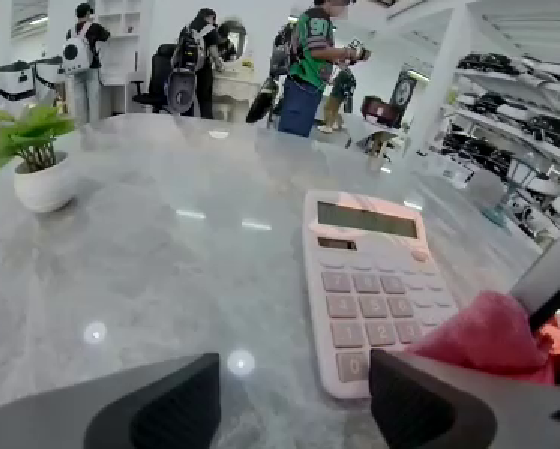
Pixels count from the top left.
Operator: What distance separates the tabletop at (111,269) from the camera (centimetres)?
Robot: About 13.3 centimetres.
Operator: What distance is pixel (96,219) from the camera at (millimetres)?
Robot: About 168 millimetres.
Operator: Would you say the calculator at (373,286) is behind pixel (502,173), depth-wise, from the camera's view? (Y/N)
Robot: N.
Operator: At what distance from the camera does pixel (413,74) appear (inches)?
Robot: About 148.6 inches.
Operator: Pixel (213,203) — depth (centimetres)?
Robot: About 22.3 centimetres.
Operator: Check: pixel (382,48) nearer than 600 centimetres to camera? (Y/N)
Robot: Y.
